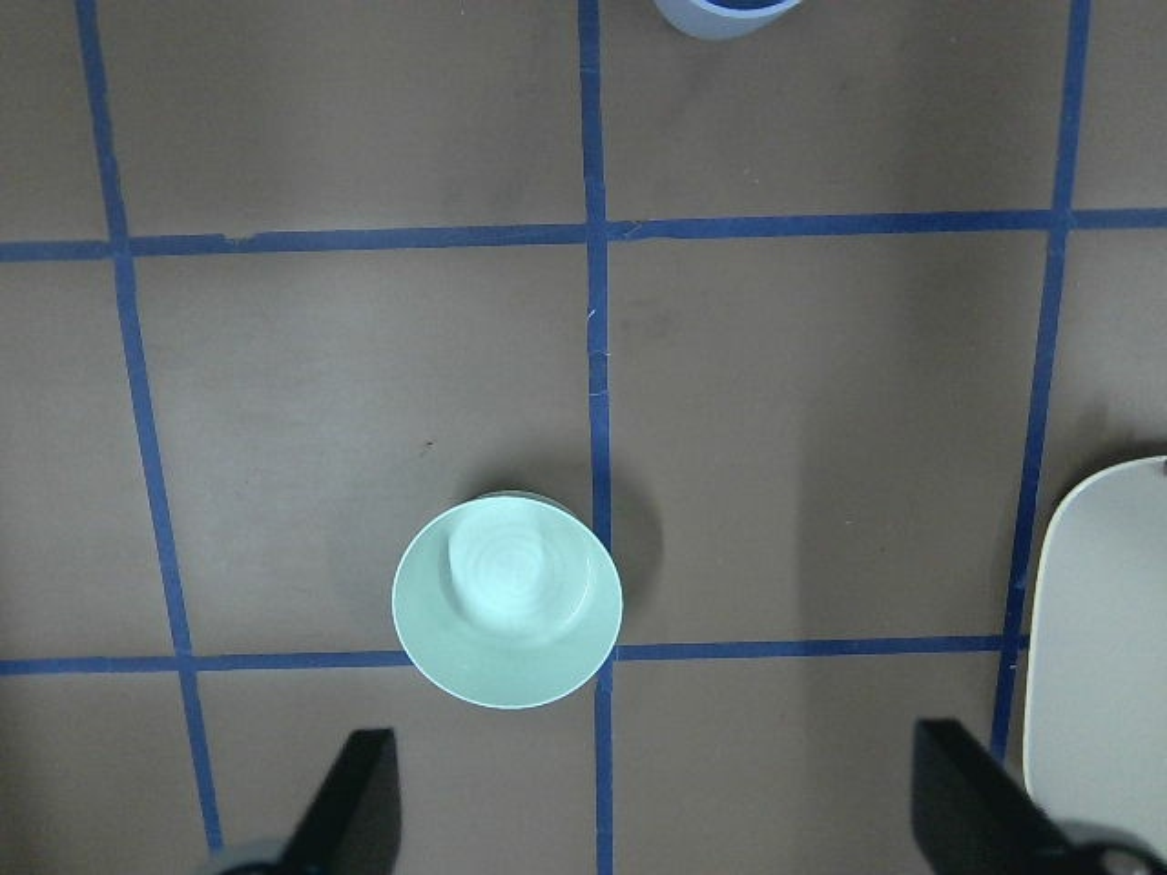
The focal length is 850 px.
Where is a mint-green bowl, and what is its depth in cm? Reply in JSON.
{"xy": [507, 602], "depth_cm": 48.2}
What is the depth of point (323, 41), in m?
0.408
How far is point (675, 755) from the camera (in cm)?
50.8
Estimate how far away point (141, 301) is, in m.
0.440
